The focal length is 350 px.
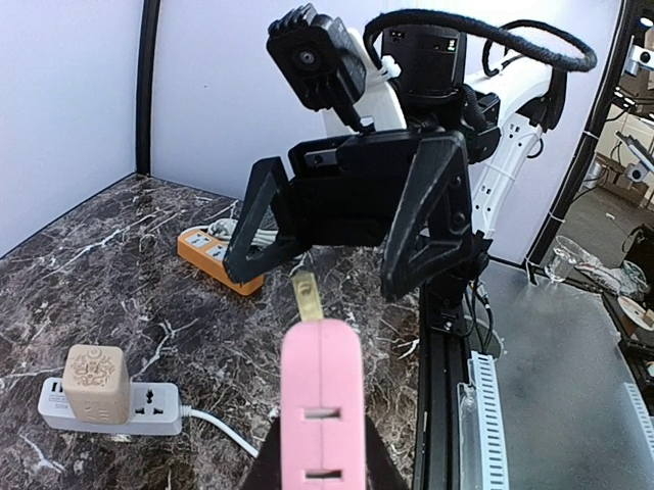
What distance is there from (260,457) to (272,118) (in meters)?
0.75

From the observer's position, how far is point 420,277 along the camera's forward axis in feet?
0.49

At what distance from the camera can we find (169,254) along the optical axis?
55.8cm

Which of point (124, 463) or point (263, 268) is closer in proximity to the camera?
point (263, 268)

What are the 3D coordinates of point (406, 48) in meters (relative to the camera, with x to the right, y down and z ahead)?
(0.059, -0.133, 0.206)

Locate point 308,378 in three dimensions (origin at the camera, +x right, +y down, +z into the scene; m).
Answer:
(-0.002, 0.026, 0.066)

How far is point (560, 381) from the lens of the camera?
0.46m

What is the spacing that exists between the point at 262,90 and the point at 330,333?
0.74m

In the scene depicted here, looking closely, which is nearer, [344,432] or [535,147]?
[344,432]

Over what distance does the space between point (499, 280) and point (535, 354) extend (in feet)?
0.70

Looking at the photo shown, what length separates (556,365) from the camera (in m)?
0.49

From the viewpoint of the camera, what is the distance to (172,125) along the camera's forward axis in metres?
0.80

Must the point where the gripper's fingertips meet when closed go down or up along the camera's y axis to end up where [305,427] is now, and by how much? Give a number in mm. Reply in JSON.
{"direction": "up", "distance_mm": 19}

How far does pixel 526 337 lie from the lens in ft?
1.78

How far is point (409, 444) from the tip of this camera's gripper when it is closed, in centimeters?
32.9

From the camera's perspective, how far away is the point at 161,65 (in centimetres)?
72.4

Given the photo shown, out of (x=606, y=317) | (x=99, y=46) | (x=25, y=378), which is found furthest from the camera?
(x=606, y=317)

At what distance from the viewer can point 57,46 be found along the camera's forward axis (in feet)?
1.48

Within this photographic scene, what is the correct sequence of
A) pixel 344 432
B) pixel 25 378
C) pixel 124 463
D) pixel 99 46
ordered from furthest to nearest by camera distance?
pixel 99 46
pixel 25 378
pixel 124 463
pixel 344 432

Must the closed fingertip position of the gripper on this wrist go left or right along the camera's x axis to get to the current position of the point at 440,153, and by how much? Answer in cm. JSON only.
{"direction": "right", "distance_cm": 5.3}

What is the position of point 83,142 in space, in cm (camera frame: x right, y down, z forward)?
(-50.9, -22.5, 61.9)

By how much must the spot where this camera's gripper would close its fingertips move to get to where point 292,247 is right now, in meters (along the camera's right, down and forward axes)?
(-0.019, -0.053, 0.129)

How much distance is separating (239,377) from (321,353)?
0.36 metres

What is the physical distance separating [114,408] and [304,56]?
0.31 m

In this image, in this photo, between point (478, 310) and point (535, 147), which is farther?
point (535, 147)

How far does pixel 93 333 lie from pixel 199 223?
12.58 inches

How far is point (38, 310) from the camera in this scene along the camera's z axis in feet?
1.26
